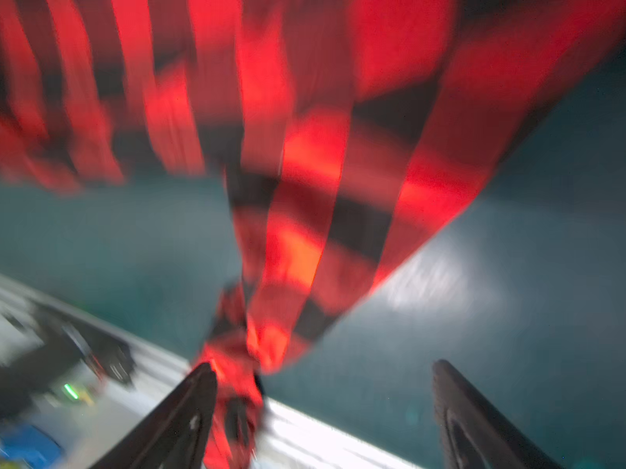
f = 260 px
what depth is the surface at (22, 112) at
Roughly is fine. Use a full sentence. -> Measured from the camera, the surface at (22, 112) is 0.26 m away.
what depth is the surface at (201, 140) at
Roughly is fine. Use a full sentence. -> Measured from the camera, the surface at (201, 140) is 0.19 m away.
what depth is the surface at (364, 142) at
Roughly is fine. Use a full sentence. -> Measured from the camera, the surface at (364, 142) is 0.15 m away.
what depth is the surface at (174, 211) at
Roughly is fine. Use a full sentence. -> Measured from the camera, the surface at (174, 211) is 0.24 m away.
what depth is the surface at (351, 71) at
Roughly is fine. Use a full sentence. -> Measured from the camera, the surface at (351, 71) is 0.14 m away.
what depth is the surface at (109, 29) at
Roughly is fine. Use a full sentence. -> Measured from the camera, the surface at (109, 29) is 0.19 m away.
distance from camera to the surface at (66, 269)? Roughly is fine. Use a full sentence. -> Along the camera's viewing axis, the surface at (66, 269) is 0.34 m out.
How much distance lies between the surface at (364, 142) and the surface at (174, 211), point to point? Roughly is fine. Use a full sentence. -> Taking depth into account, the surface at (364, 142) and the surface at (174, 211) are 0.18 m apart.
